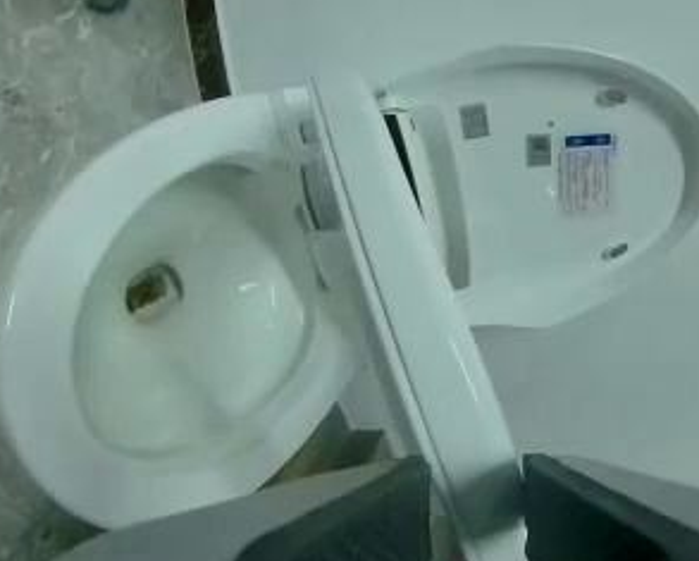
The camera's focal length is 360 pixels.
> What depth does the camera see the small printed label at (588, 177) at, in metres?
0.470 m
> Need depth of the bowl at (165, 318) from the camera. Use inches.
21.7 in
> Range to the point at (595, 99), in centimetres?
41.6 cm
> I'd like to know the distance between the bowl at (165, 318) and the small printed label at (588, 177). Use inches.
26.9 in
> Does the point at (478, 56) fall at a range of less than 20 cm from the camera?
No
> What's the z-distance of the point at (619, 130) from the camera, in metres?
0.426 m
